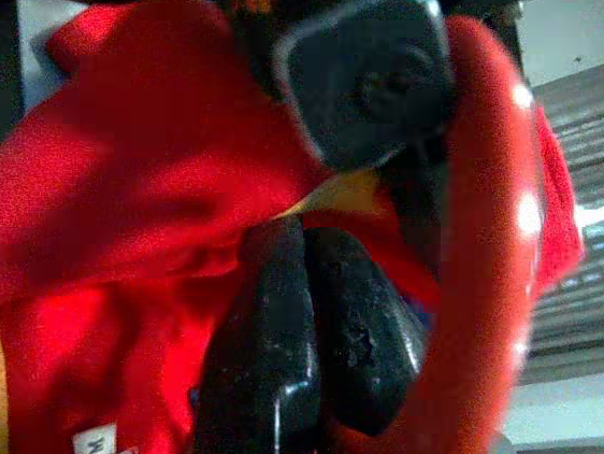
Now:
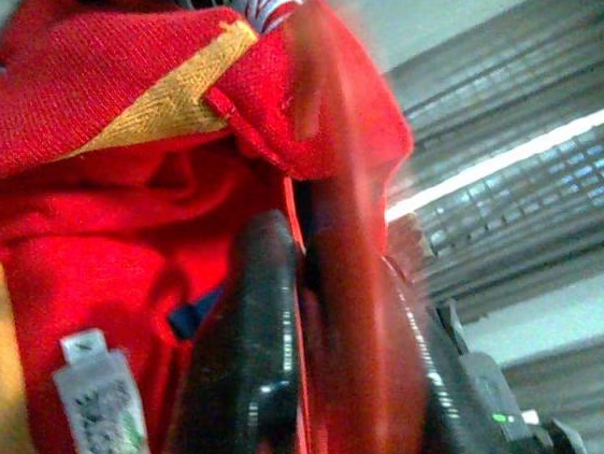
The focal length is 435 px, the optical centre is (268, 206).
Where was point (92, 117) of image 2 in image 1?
moved
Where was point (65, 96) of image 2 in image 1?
moved
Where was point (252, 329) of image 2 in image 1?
on the gripper
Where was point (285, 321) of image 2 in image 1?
on the gripper
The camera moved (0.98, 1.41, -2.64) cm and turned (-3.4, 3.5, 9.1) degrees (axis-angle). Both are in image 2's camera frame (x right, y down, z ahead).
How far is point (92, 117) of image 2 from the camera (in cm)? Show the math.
Same point in image 1: it moved, so can't triangulate
Estimated depth: about 10.5 cm
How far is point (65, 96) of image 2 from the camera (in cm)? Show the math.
Same point in image 1: it moved, so can't triangulate
Estimated depth: about 10.5 cm
